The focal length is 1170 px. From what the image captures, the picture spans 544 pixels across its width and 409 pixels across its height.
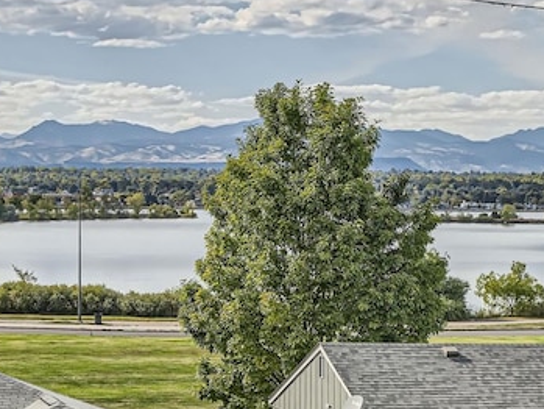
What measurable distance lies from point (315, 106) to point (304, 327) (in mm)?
6407

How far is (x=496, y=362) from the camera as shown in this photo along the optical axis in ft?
80.8

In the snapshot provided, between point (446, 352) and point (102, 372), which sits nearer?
point (446, 352)

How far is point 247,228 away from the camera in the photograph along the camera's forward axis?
3334cm

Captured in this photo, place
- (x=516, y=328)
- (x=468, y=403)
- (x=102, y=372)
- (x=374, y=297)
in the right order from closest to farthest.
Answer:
(x=468, y=403)
(x=374, y=297)
(x=102, y=372)
(x=516, y=328)

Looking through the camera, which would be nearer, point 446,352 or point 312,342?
point 446,352

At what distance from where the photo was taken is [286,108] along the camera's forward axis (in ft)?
110

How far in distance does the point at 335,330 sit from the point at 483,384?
27.3 ft

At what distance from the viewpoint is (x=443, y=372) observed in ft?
78.5

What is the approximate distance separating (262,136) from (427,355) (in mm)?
11088

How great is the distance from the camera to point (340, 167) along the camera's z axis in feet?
106

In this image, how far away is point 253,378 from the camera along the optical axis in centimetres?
3250

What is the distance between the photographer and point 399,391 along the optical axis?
22.9 metres

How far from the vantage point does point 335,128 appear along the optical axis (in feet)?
106

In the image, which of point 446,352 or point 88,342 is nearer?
point 446,352

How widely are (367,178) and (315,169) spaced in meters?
1.91

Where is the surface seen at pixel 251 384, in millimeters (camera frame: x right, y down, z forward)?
(-568, 4995, 32662)

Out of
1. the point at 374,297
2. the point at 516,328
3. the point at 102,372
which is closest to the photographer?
the point at 374,297

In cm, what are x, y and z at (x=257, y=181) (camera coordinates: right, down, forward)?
(-38, -62, 3202)

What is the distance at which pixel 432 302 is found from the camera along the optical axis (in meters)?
33.0

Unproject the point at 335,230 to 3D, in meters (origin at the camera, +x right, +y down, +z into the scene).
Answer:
(1.72, 0.69, 31.81)

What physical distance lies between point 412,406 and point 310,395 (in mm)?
3212

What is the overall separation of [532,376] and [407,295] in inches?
327
